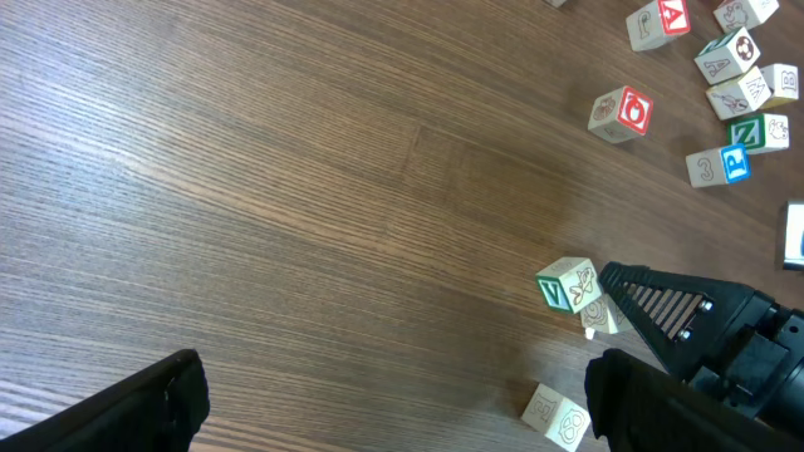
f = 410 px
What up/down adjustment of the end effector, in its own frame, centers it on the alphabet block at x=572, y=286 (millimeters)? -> down 90 millimeters
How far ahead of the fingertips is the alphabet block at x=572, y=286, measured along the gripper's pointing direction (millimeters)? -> about 166 millimeters
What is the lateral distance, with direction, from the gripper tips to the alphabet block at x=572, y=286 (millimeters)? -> right 119 millimeters
